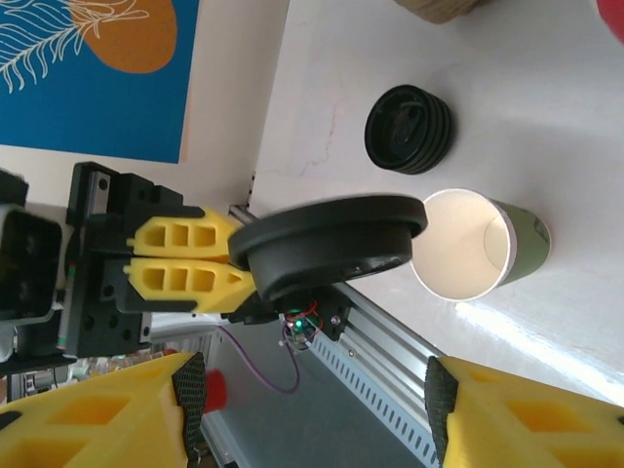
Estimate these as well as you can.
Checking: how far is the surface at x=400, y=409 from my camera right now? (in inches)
18.6 in
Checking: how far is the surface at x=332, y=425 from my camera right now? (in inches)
22.5 in
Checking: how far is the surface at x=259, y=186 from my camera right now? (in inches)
29.3 in
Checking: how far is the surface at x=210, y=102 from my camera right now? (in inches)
28.9 in
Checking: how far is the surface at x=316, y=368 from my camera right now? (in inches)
23.8 in
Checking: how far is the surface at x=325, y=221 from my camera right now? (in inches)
5.2 in
